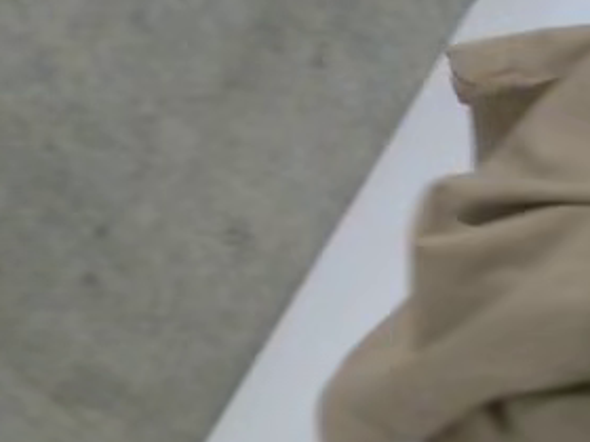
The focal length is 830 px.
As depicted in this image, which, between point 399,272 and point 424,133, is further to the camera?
point 424,133

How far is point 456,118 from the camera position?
715 millimetres

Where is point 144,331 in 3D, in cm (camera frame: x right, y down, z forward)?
(-12.0, 8.8, 66.0)

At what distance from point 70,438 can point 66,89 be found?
276 millimetres

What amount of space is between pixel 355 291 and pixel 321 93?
0.246 m

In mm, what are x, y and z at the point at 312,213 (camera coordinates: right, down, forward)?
(16, -7, 764)

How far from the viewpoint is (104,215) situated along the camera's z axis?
663 millimetres

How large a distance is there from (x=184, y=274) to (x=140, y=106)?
0.149 meters

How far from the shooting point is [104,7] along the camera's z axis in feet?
2.299

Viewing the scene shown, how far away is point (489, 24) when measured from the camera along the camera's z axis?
32.64 inches

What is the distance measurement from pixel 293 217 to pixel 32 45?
10.69 inches

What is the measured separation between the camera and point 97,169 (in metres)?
0.668

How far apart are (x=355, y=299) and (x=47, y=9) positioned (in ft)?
1.140

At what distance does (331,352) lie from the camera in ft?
1.929

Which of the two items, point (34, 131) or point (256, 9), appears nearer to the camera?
point (34, 131)

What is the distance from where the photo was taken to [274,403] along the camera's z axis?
60.6 cm

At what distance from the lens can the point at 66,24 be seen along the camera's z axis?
67.9cm

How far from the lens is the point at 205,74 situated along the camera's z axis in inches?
29.03

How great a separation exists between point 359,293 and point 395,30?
0.356 meters

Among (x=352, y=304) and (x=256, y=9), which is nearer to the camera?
(x=352, y=304)

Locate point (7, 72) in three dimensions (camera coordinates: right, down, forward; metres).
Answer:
(-0.230, -0.119, 0.646)
